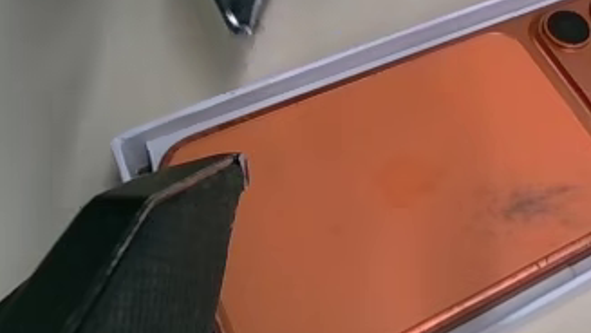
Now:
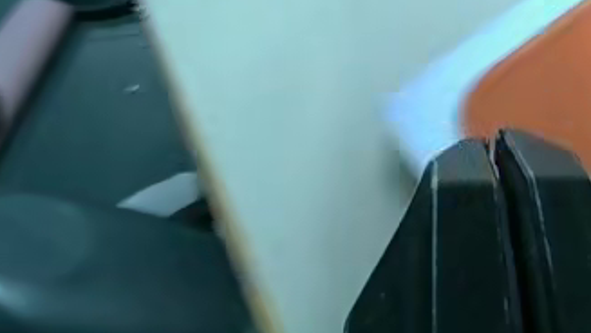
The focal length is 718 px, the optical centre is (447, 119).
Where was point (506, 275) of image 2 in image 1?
on the gripper
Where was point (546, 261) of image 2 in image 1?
on the gripper
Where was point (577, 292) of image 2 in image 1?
on the gripper
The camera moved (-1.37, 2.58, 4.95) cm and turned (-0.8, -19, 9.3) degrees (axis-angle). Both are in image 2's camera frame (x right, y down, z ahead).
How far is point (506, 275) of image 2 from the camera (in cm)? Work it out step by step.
In image 1: it moves with the camera, so can't triangulate
Depth ≈ 6.5 cm
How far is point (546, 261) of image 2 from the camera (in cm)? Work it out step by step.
In image 1: it moves with the camera, so can't triangulate
Depth ≈ 6.5 cm
